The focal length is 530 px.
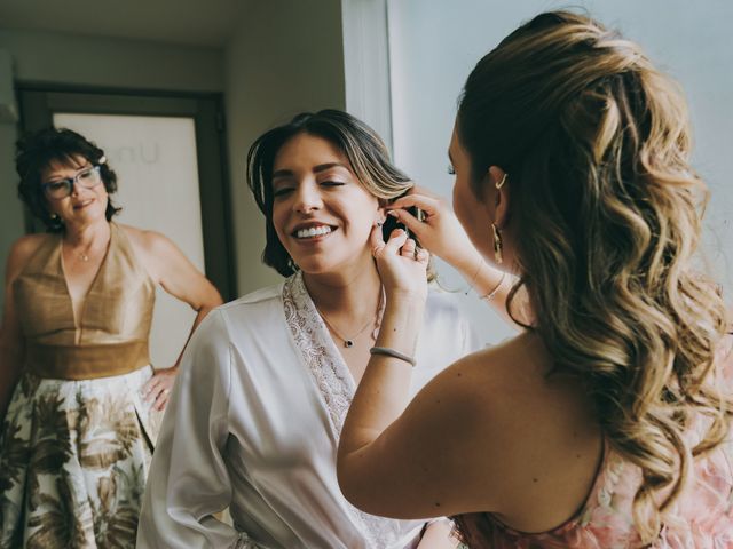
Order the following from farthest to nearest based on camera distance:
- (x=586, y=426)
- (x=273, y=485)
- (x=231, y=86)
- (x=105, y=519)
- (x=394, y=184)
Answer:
(x=231, y=86) > (x=105, y=519) > (x=394, y=184) > (x=273, y=485) > (x=586, y=426)

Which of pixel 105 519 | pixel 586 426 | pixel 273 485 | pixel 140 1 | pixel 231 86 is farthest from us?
pixel 231 86

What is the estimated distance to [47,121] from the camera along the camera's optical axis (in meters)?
2.69

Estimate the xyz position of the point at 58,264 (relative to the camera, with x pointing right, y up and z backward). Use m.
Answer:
(-0.88, 0.03, -1.52)

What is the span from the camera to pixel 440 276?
153 cm

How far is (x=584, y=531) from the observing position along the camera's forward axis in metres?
0.53

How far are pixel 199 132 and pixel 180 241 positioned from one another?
0.63 metres

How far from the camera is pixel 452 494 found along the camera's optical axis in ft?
1.78

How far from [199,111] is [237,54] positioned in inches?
17.8

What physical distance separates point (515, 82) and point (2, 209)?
2.87 m

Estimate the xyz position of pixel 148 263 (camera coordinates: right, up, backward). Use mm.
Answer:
(-671, 33, -1641)

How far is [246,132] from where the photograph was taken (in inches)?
106

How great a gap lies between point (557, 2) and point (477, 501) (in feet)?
3.48

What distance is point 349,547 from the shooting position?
90 centimetres

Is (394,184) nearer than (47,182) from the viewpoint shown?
Yes

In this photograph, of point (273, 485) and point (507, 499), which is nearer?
point (507, 499)

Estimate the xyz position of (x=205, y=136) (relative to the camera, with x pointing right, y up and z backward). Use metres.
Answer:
(-0.91, 0.78, -3.03)

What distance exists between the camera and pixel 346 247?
101cm

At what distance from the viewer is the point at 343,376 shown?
95cm

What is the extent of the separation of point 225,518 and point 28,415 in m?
1.03

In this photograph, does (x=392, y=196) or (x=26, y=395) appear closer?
(x=392, y=196)

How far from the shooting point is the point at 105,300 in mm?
1509

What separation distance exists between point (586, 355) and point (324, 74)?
1471 mm
